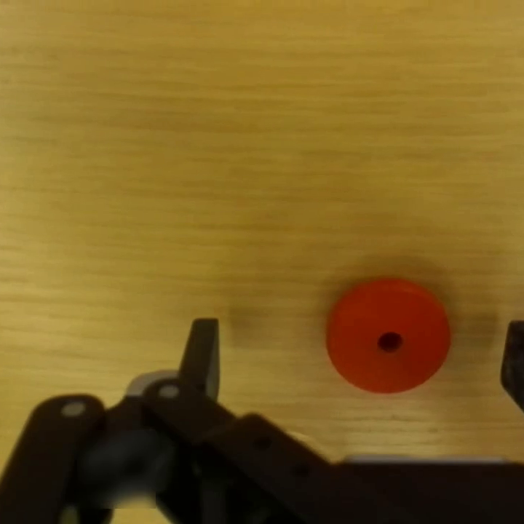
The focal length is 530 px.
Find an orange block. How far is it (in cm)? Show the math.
Pixel: (388, 319)
Opposite edges: (326, 335), (450, 335)
Apparent size = 450 - 326 = 124 px
Physical size ≈ 3.7 cm
Depth = focal length × physical size / apparent size = 530 × 3.7 / 124 = 15.8 cm
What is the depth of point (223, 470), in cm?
8.9
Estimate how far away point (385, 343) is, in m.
0.17
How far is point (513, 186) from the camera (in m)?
0.15
